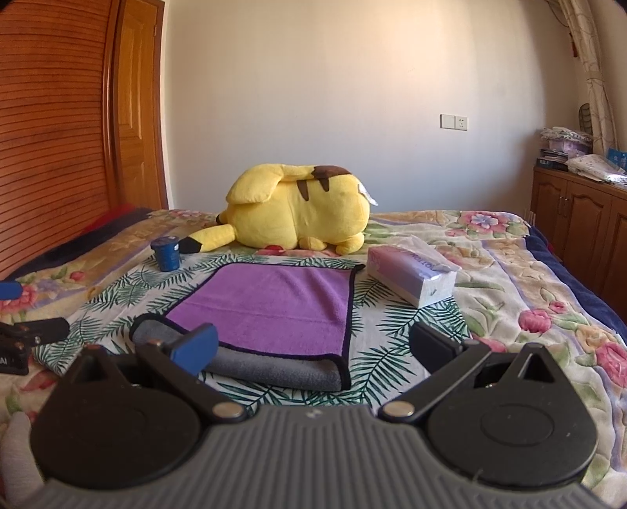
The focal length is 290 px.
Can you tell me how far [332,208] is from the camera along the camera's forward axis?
2.315ft

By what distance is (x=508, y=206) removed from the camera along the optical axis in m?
1.52

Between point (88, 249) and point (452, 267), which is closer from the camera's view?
point (452, 267)

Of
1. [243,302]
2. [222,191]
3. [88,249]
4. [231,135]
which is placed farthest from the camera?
[222,191]

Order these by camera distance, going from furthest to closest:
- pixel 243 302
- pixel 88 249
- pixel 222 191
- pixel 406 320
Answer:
pixel 222 191 > pixel 88 249 > pixel 243 302 > pixel 406 320

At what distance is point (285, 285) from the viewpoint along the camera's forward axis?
20.44 inches

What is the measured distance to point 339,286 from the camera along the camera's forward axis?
50.8 centimetres

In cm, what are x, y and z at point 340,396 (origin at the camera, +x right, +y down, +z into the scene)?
(2.7, 14.8, 28.5)

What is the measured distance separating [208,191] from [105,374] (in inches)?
78.38

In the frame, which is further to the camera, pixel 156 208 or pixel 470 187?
pixel 156 208

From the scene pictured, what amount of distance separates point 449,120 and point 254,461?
179.8 cm

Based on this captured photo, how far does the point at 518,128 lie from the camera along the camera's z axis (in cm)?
132.5

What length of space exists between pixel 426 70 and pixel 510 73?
0.57 m

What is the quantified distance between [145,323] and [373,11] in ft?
6.17

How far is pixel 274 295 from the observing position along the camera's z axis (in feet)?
1.59

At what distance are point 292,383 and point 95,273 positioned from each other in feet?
1.98

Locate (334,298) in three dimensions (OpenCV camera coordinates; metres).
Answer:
(0.030, 0.065, 0.458)

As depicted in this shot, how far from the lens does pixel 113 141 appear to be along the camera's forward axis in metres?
0.81

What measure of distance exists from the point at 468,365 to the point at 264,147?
1805 millimetres

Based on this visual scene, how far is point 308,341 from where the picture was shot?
1.223 ft

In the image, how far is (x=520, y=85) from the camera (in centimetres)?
121.3

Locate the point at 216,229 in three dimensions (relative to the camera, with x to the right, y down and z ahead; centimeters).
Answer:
(-25.6, -7.3, 72.2)
